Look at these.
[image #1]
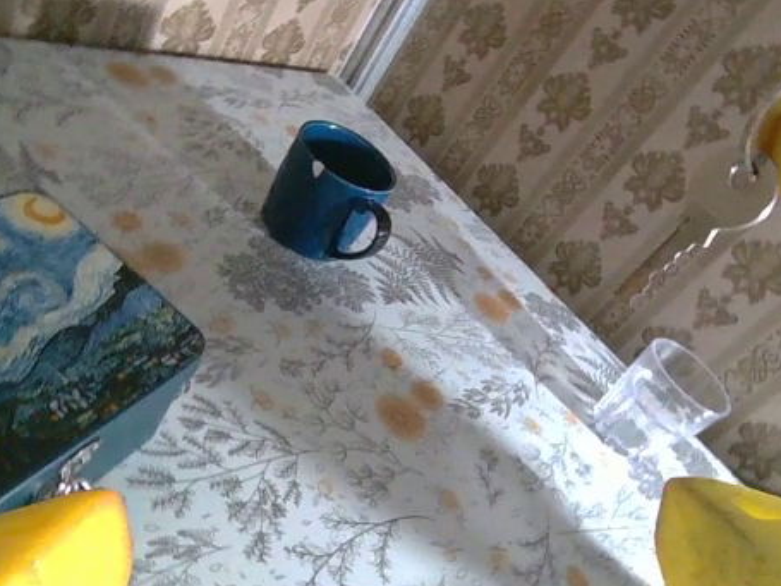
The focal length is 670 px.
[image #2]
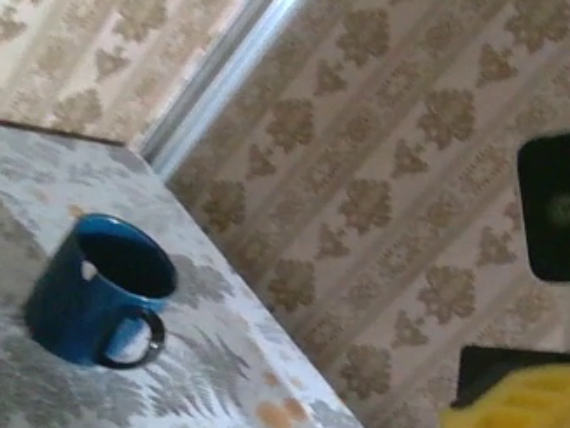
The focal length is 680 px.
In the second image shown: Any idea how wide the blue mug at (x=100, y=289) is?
Something like 9.9 cm.
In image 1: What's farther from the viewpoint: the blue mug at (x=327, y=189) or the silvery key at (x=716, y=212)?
The farther one is the blue mug.
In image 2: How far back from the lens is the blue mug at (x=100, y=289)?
47.0 cm, roughly.
